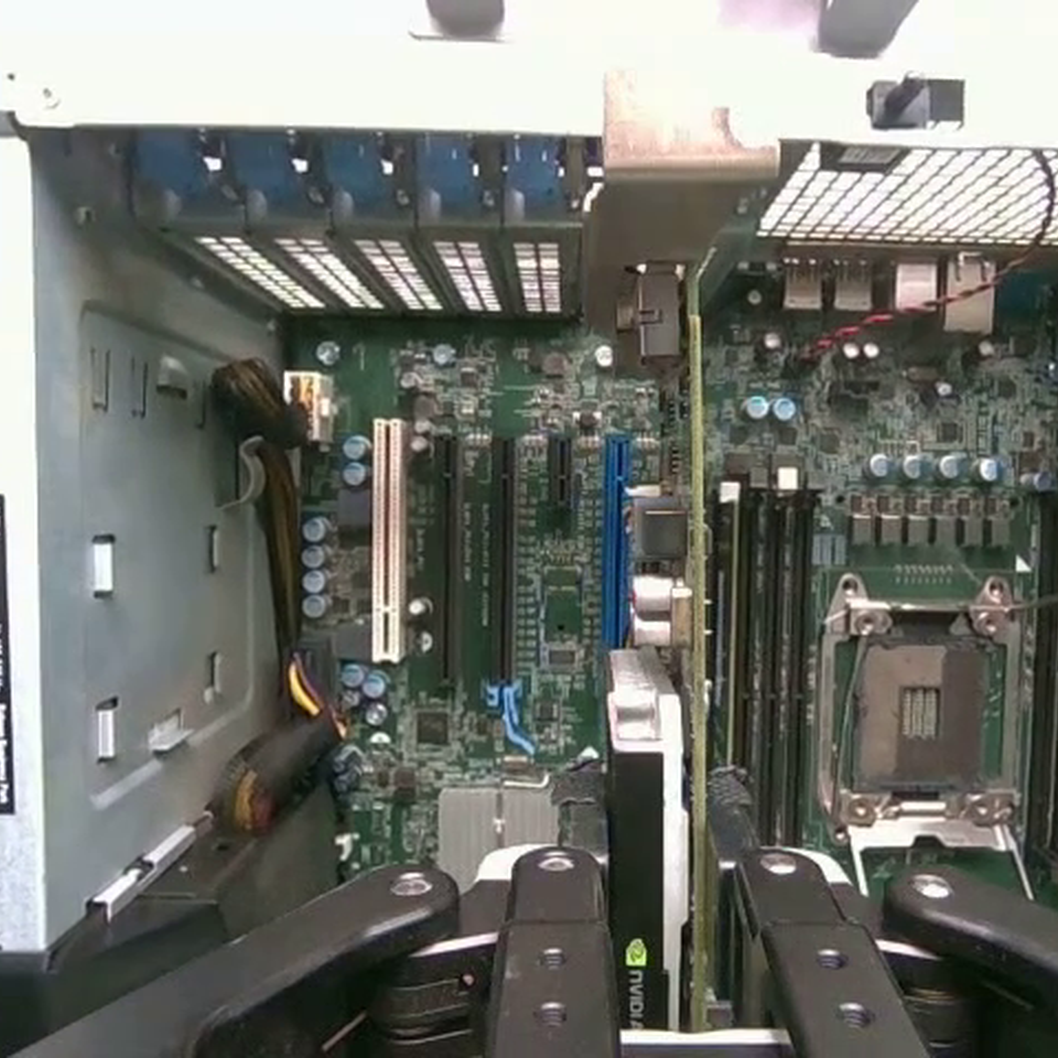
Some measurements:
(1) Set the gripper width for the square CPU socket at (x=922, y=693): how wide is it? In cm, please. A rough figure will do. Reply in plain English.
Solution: From the image, the width of the square CPU socket at (x=922, y=693) is estimated at 5 cm.
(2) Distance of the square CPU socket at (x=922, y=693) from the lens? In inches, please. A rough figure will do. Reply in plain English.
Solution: The camera is separated from the square CPU socket at (x=922, y=693) by 13 in.
